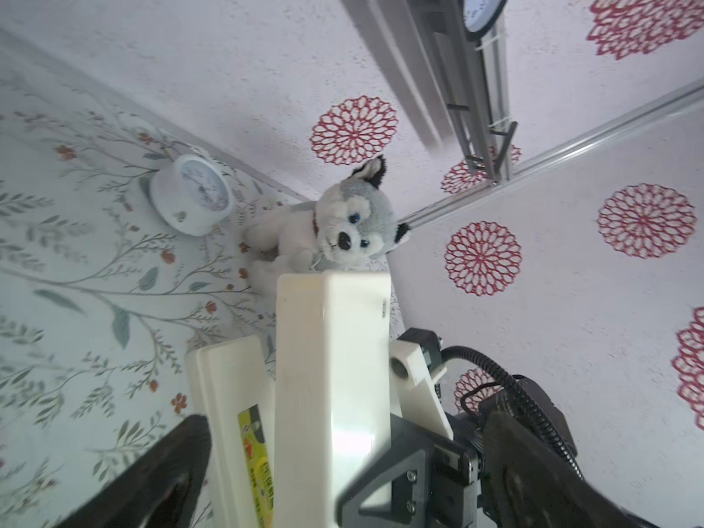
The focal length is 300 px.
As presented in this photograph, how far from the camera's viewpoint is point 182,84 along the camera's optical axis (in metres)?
0.405

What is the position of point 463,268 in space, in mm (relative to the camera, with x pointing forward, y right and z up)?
(901, 340, -13)

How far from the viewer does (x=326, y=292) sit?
182 millimetres

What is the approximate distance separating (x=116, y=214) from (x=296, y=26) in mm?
302

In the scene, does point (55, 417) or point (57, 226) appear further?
point (57, 226)

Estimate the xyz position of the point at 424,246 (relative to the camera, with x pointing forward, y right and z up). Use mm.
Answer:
(972, 239, 56)

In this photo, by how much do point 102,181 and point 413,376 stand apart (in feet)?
1.211

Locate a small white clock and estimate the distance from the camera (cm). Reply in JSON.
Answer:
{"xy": [192, 195], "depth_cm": 35.1}

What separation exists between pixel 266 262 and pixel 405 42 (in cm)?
36.7

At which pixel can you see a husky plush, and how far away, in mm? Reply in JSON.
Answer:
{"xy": [346, 224], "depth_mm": 381}

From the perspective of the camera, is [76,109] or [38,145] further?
[76,109]

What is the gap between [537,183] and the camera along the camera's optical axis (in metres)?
0.821

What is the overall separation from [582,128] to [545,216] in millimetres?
214

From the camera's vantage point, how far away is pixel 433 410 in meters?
0.234

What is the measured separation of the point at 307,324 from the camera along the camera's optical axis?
0.613 ft

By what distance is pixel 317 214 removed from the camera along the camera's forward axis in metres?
0.415

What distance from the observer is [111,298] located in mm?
291

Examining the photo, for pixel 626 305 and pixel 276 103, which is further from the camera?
pixel 626 305

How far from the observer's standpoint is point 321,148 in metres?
0.588
